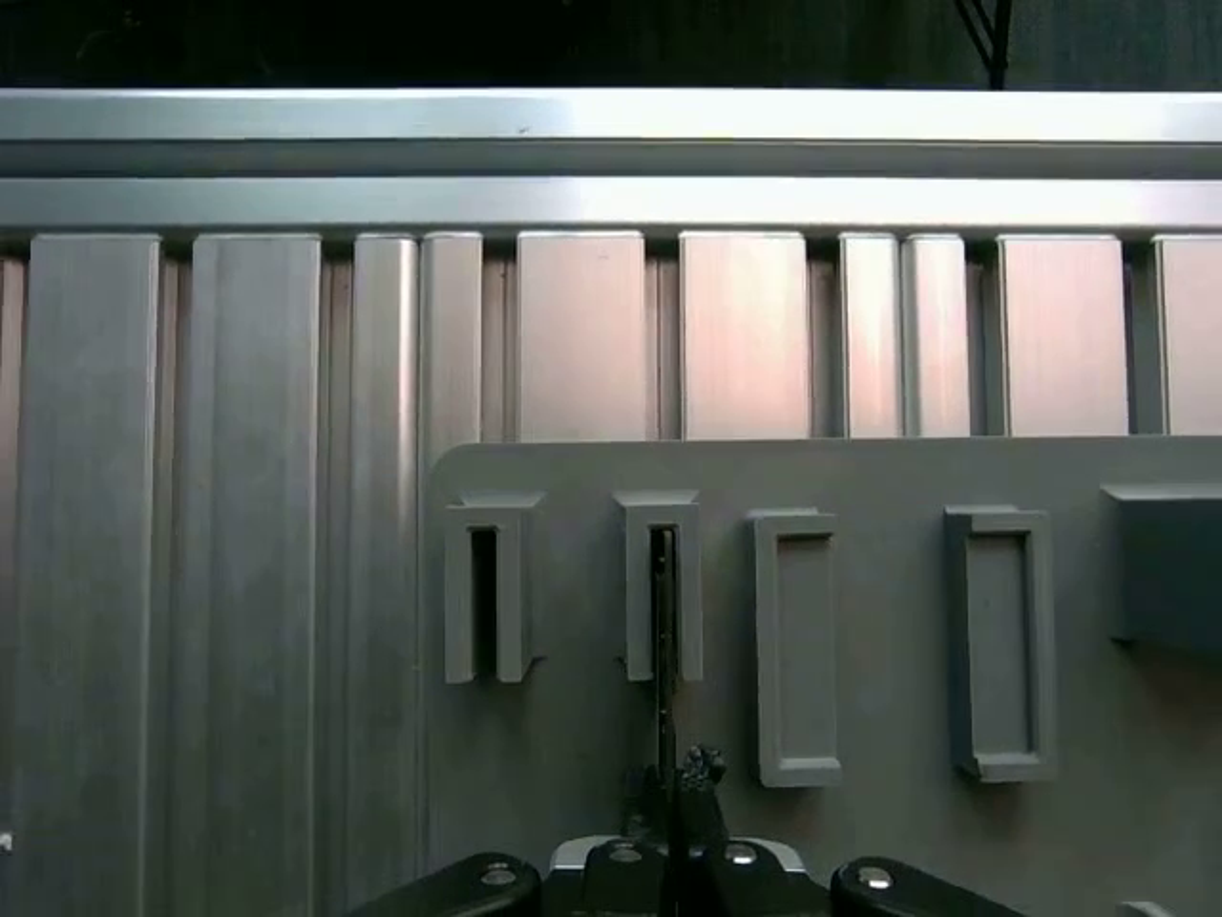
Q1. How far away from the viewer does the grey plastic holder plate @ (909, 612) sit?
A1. Roughly 175 mm.

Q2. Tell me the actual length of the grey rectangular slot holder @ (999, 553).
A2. Roughly 59 mm.

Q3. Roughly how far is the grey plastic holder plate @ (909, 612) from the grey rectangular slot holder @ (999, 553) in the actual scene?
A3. Roughly 24 mm.

